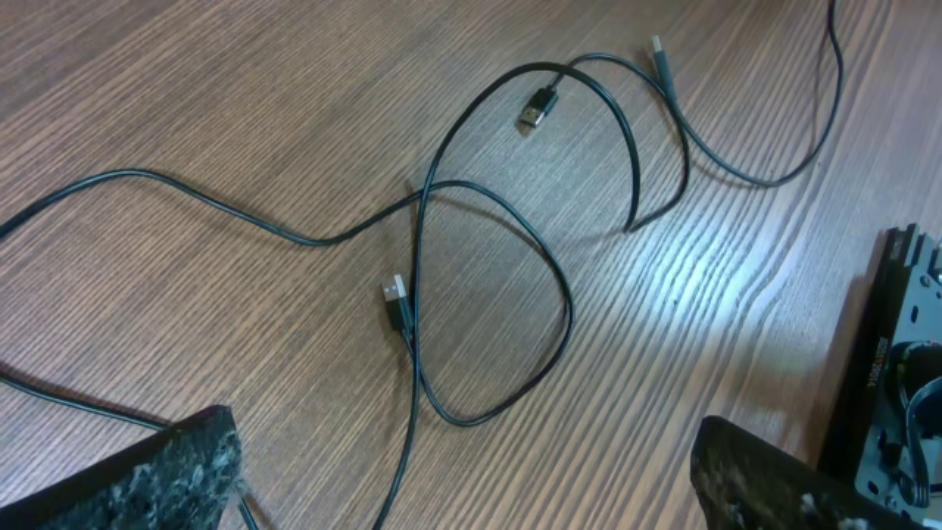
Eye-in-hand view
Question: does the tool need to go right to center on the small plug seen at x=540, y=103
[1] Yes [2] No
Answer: 1

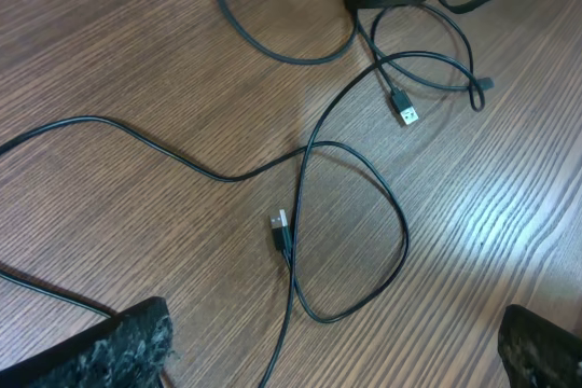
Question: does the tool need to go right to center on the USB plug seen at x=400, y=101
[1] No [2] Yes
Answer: 2

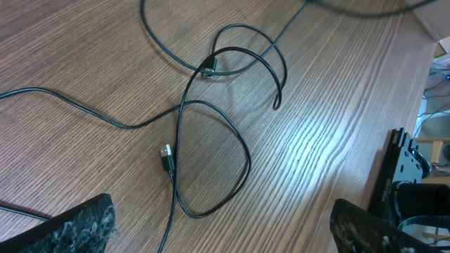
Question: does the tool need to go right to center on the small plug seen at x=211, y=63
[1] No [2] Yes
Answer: 1

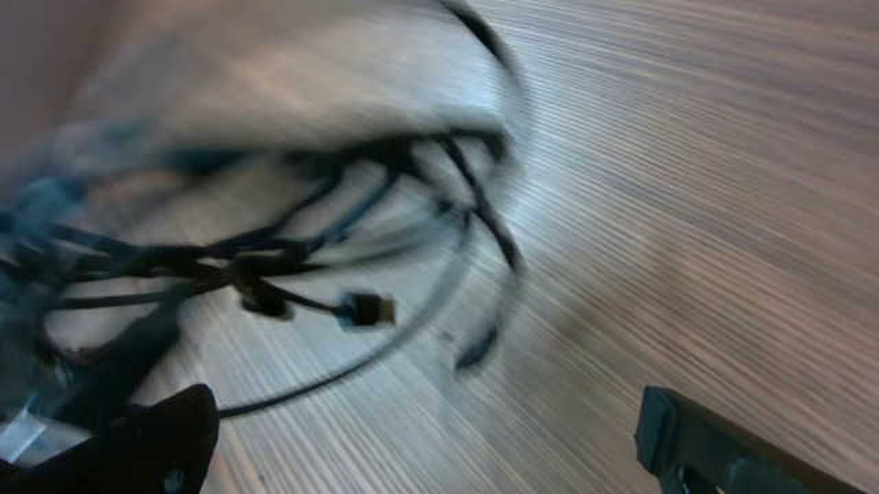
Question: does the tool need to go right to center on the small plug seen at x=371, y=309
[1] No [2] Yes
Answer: 1

